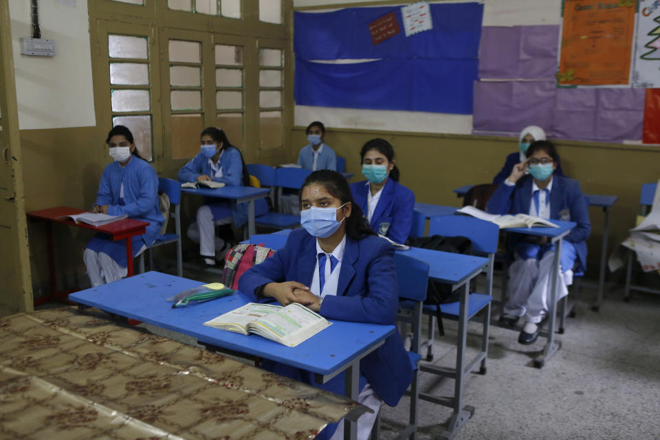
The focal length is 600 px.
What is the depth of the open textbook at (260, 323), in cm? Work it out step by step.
Endpoints: (204, 324), (330, 323)
Physical size ~ 39.7 cm
Size in the image = sqrt((330 - 204)**2 + (324 - 323)**2) = 126 px
Distance from the camera = focal length * physical size / size in the image = 600 * 39.7 / 126 = 189.0 cm
